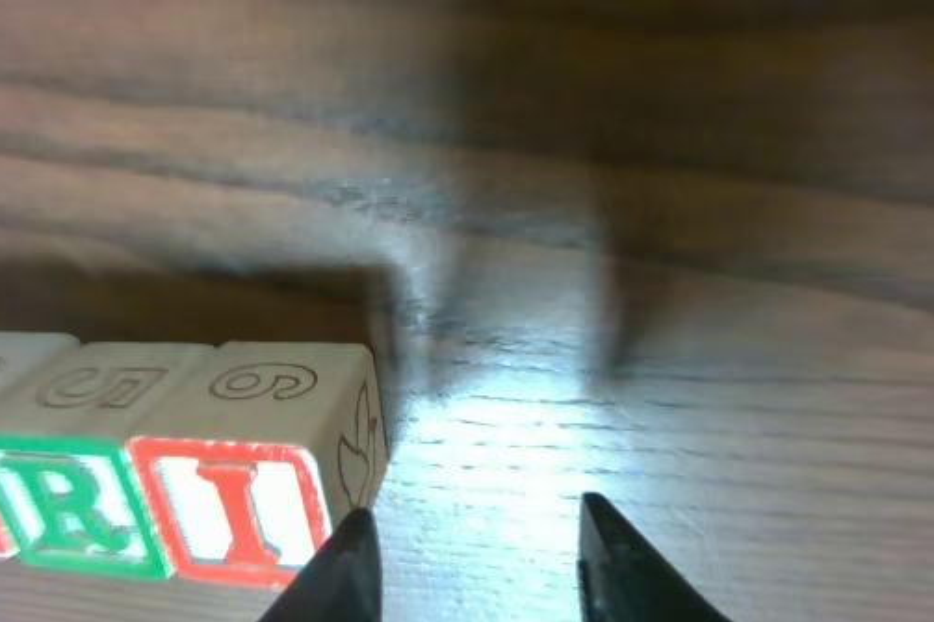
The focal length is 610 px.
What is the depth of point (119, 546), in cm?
10.0
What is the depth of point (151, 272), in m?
0.110
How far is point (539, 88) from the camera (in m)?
0.086
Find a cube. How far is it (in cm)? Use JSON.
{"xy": [257, 448], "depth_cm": 8.7}
